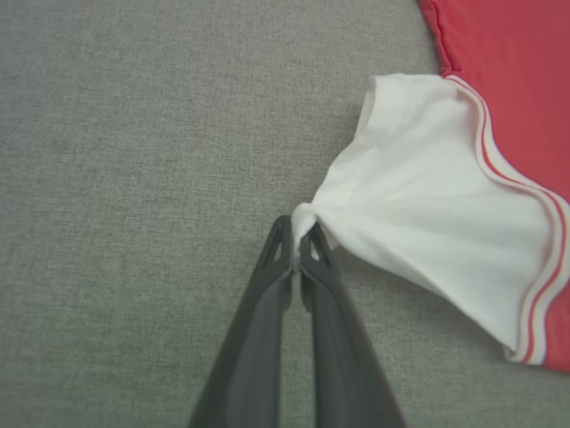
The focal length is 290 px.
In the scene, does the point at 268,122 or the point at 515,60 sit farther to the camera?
the point at 515,60

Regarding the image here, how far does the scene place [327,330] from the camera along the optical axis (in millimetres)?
67

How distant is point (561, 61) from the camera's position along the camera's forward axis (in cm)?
20.8

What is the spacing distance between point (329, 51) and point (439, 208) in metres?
0.116

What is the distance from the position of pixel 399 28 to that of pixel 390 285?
17.5 cm

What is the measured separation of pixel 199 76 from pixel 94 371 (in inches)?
5.68

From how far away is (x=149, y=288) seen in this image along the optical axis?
0.382 feet

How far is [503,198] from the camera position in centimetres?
13.6

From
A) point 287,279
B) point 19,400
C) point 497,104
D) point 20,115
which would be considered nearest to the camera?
point 287,279

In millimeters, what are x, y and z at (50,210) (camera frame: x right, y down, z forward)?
(-100, -2, 120)

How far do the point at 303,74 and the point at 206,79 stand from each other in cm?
5.5

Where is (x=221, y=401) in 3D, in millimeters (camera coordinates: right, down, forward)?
(-11, 34, 53)

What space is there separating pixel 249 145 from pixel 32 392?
130mm

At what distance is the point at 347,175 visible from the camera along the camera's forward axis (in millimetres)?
127

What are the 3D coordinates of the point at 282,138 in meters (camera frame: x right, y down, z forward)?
(-0.001, -0.038, 0.146)

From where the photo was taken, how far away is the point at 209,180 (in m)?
0.134

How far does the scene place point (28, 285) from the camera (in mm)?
111

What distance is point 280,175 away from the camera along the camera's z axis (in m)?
0.139

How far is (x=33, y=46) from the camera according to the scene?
0.496 feet

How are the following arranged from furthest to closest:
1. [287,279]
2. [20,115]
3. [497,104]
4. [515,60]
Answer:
[515,60], [497,104], [20,115], [287,279]

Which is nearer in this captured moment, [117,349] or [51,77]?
[117,349]

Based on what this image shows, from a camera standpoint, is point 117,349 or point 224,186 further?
point 224,186

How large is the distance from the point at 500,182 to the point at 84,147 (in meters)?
0.204
